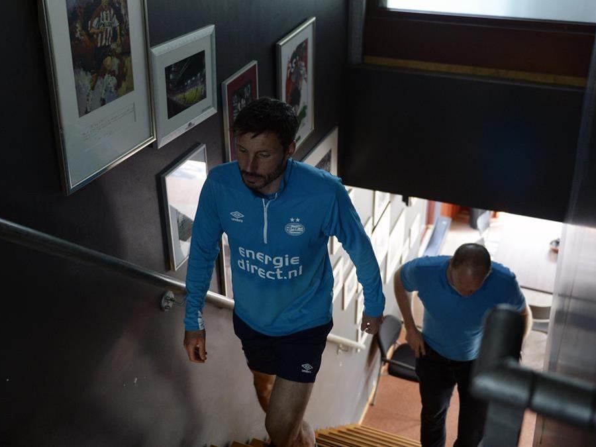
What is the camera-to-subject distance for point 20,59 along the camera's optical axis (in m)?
2.02

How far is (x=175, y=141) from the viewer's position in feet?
10.1

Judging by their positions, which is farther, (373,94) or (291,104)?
(373,94)

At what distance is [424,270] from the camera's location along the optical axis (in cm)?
396

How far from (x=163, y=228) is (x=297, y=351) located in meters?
0.79

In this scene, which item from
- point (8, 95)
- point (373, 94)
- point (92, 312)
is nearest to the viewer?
point (8, 95)

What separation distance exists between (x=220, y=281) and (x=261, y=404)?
68cm

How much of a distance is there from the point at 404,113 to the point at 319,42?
0.97m

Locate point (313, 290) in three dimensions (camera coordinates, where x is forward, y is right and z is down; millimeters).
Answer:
(2687, 57, 247)

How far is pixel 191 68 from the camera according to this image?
3.04 metres

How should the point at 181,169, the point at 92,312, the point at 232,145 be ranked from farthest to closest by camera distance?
1. the point at 232,145
2. the point at 181,169
3. the point at 92,312

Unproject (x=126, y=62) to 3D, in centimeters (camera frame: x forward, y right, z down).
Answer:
(256, -61, -57)

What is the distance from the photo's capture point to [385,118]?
17.7 feet

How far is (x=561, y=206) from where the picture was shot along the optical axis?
17.3 feet

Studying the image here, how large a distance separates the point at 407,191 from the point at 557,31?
5.06 ft

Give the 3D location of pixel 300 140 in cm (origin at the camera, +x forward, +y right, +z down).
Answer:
(455, 1, -52)

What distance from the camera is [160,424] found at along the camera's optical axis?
10.4 feet

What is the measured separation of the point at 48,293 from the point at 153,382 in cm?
93

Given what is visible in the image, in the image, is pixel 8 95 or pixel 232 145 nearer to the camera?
pixel 8 95

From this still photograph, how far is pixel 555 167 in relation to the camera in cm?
515

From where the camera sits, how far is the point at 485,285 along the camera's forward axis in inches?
148

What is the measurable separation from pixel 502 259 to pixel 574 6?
5.79m

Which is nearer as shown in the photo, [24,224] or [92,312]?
[24,224]
